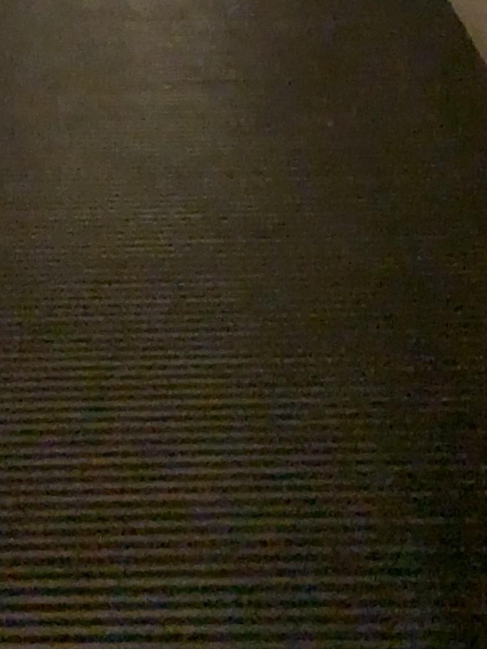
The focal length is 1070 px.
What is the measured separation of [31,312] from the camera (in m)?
2.43

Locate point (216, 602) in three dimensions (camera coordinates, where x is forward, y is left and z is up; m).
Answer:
(1.79, 0.04, -0.44)

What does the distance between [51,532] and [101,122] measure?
1.64 meters

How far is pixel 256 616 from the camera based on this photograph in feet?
5.80

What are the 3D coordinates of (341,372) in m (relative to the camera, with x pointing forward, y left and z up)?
(2.27, -0.20, -0.10)

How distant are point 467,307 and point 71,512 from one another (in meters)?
1.02

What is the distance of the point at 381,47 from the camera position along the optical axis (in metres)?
3.68

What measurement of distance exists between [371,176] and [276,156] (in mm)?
287

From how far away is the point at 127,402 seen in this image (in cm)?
219

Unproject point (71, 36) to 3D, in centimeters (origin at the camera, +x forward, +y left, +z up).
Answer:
(378, 62, 104)

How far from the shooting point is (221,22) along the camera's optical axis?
388 cm

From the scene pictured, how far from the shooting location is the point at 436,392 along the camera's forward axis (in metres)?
2.21

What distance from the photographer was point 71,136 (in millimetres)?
3147

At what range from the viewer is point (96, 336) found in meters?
2.36

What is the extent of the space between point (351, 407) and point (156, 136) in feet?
4.25

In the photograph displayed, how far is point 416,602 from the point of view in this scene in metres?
1.79
